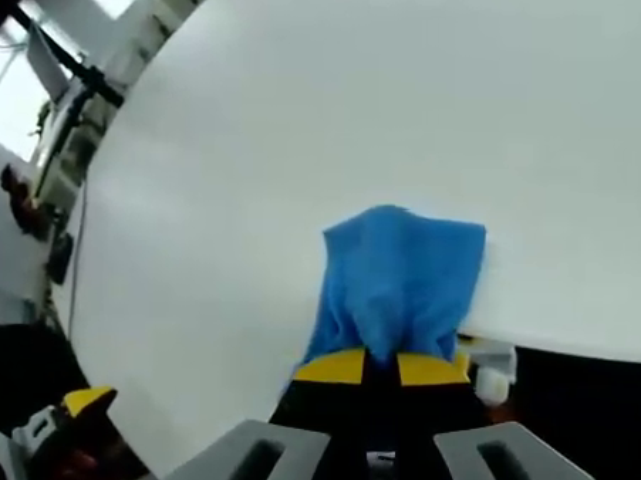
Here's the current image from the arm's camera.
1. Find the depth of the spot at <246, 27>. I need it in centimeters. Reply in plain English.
Measured from the camera, the spot at <246, 27> is 33.9 cm away.
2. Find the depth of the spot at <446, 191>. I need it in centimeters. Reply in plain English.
Measured from the camera, the spot at <446, 191> is 14.9 cm away.
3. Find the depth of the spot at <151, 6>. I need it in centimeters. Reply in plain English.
Measured from the camera, the spot at <151, 6> is 279.3 cm away.
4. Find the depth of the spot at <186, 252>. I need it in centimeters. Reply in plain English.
Measured from the camera, the spot at <186, 252> is 22.9 cm away.
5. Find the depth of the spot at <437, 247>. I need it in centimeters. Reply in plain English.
Measured from the camera, the spot at <437, 247> is 11.6 cm away.
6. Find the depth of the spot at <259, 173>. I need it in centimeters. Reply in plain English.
Measured from the camera, the spot at <259, 173> is 21.6 cm away.
